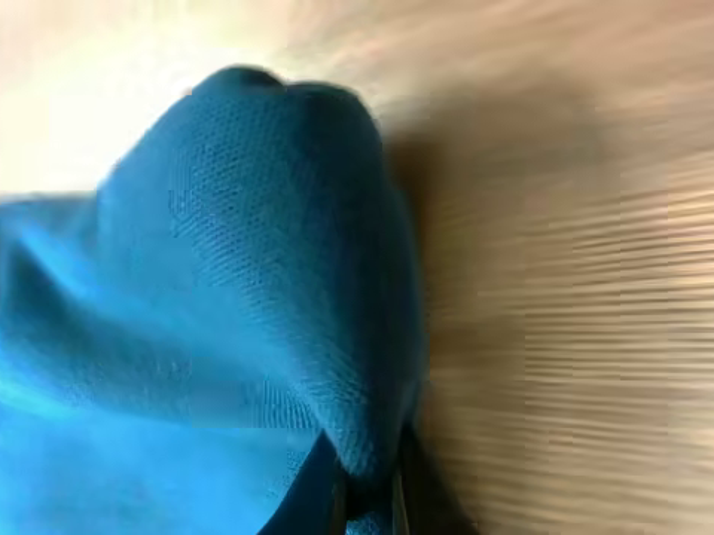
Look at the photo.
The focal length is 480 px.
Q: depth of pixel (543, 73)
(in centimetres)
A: 10.8 centimetres
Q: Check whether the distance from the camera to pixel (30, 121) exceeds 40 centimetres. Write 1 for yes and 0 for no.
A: 0
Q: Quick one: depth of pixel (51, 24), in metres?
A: 0.192 metres
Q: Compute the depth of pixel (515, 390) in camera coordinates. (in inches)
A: 4.8 inches
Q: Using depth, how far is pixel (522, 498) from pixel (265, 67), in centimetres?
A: 14.2 centimetres
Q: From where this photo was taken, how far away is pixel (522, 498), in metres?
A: 0.125 metres
